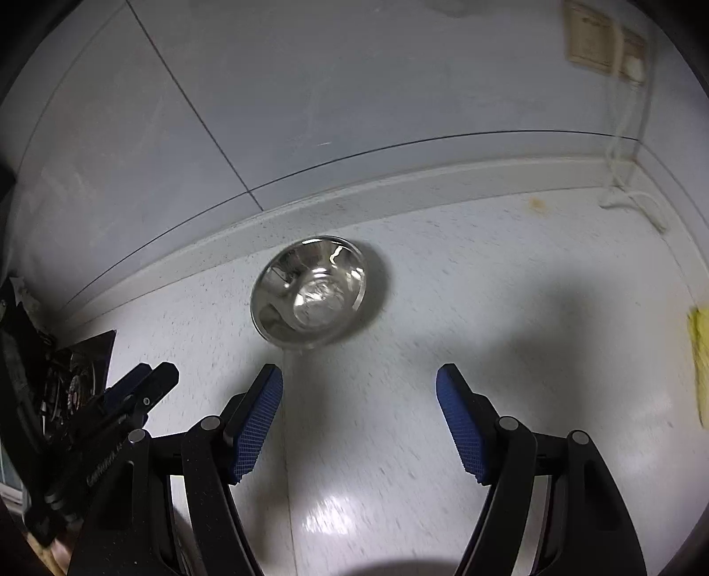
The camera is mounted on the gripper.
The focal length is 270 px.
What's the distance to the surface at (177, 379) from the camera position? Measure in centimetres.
Approximately 16.1 cm.
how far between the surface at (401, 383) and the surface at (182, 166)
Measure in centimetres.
Approximately 33.5 cm.
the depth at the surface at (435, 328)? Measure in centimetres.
Approximately 24.5 cm.
